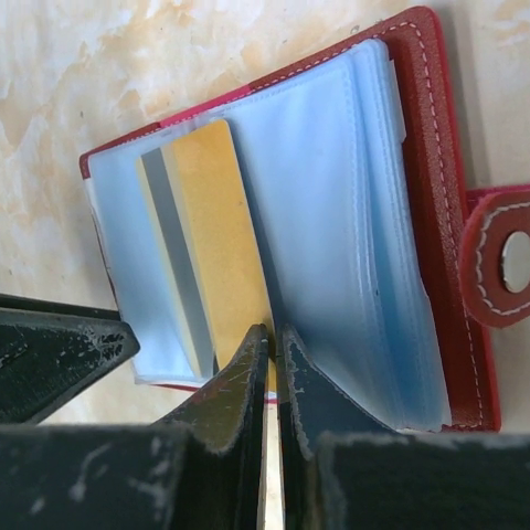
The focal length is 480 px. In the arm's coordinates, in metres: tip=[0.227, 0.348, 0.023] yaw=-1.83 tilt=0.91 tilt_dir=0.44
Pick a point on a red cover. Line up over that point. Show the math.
Red cover: pixel (433, 166)
Going straight down, the gripper lands at: (293, 326)
Error right in the picture ≈ 0.046 m
Error up in the picture ≈ 0.052 m
Picture right, in the arm's axes = (cos(yaw), sin(yaw)) = (cos(-1.83), sin(-1.83)) = (-0.256, -0.967)
Picture up, in the arm's axes = (-sin(yaw), cos(yaw)) = (0.967, -0.256)
Move = error right × picture right + error up × picture up = 0.046 × (-0.256, -0.967) + 0.052 × (0.967, -0.256) = (0.039, -0.058) m
Goal = tip + move = (0.227, 0.348) + (0.039, -0.058) = (0.266, 0.290) m
Distance to move = √(0.039² + (-0.058)²) = 0.070 m
Lined up before moving (within 0.02 m)? 0.070 ≥ 0.02, so no
